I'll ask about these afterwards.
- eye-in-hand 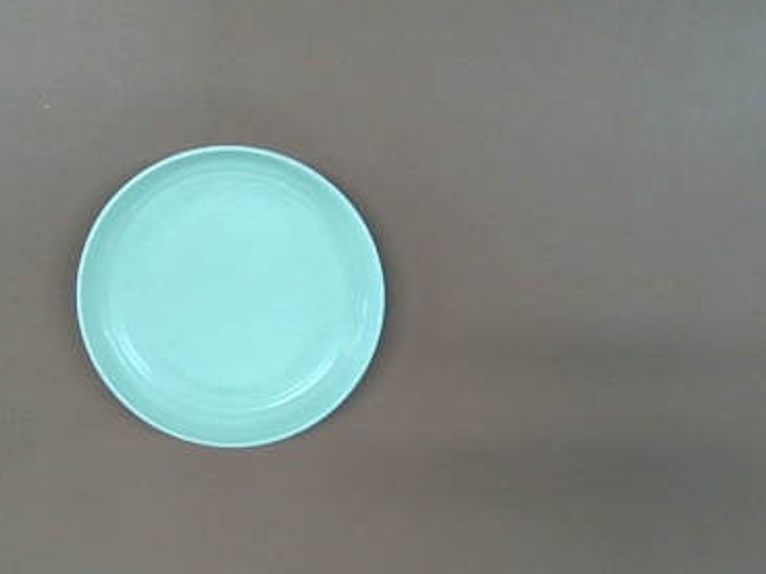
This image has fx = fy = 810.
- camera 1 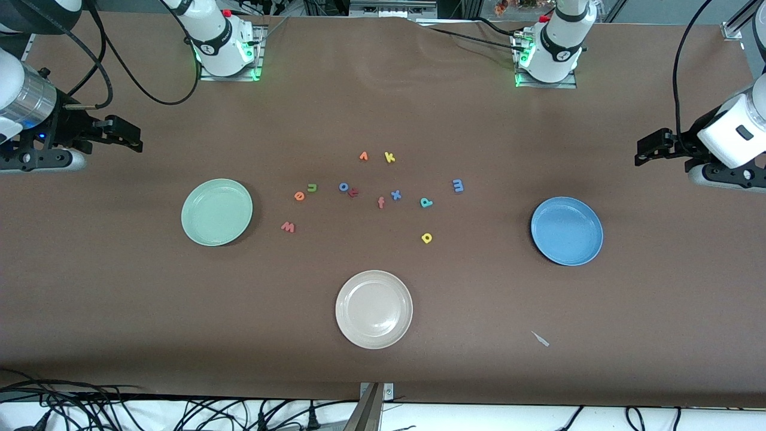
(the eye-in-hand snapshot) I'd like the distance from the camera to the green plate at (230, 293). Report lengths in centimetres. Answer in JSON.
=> {"answer_cm": 53.9}
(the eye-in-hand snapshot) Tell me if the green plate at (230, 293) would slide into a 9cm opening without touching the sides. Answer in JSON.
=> {"answer": false}
